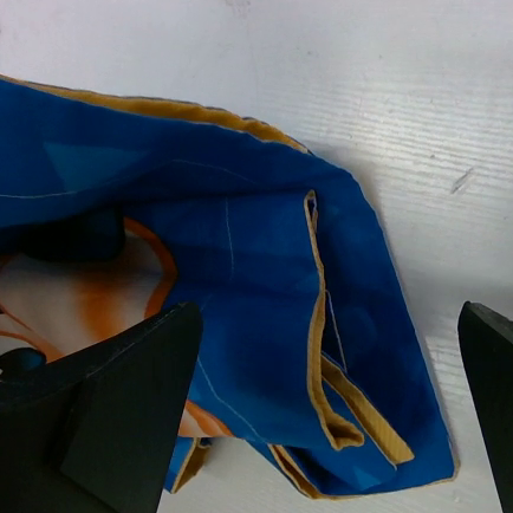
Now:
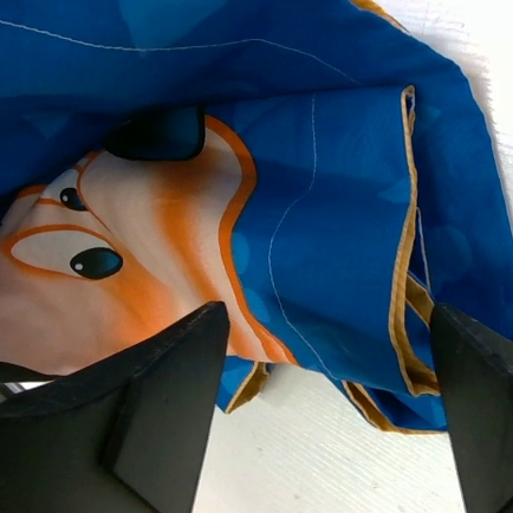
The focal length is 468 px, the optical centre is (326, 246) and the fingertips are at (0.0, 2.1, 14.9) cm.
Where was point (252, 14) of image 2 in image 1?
[169, 151]
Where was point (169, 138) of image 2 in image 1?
[88, 241]
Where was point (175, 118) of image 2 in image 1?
[92, 222]
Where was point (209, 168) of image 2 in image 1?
[130, 265]
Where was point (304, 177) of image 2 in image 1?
[223, 270]
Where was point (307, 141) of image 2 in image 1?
[223, 237]
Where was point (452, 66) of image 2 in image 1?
[344, 174]
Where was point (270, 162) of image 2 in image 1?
[189, 257]
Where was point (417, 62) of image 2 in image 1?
[315, 172]
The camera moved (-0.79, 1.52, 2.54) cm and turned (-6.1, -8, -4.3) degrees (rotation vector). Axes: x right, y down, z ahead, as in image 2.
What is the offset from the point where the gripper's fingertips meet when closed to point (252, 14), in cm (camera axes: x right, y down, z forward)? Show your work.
Same point in image 1: (169, 151)
Lens distortion: small
With the camera's turn undone = (169, 151) rotated by (6.1, 8, 4.3) degrees = (245, 93)
Shift in y = 93 − 14 = 79 px
Pixels from centre = 93 − 246 = -153 px
Depth = (focal length × move down − pixels from centre × move ahead) ÷ shift = (468 × 1.52 − (-153) × 2.54) ÷ 79 = (711.36 − (-388.62)) ÷ 79 = 1099.98 ÷ 79 = 13.9 cm
Right of the camera = (x − centre x) × depth ÷ focal length = (252 − 326) × 13.9 ÷ 468 = -2.2 cm
Down from the camera = (y − centre y) × depth ÷ focal length = (14 − 246) × 13.9 ÷ 468 = -6.9 cm
Offset = (right, down, depth) − fingertips = (-2.2, -6.9, 13.9) − (0.0, 2.1, 14.9) = (-2.2, -9.0, -1.0) cm
If I closed now, would that point be between the fingertips? no
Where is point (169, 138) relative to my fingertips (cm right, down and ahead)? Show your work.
Same point in image 1: (88, 241)
Lens distortion: small
With the camera's turn undone = (88, 241) rotated by (6.1, 8, 4.3) degrees = (166, 178)
Shift in y = 178 − 138 = 40 px
Pixels from centre = 178 − 246 = -68 px
Depth = (focal length × move down − pixels from centre × move ahead) ÷ shift = (468 × 1.52 − (-68) × 2.54) ÷ 40 = (711.36 − (-172.72)) ÷ 40 = 884.08 ÷ 40 = 22.1 cm
Right of the camera = (x − centre x) × depth ÷ focal length = (169 − 326) × 22.1 ÷ 468 = -7.4 cm
Down from the camera = (y − centre y) × depth ÷ focal length = (138 − 246) × 22.1 ÷ 468 = -5.1 cm
Offset = (right, down, depth) − fingertips = (-7.4, -5.1, 22.1) − (0.0, 2.1, 14.9) = (-7.4, -7.2, 7.2) cm
If I closed now, would that point be between the fingertips? no
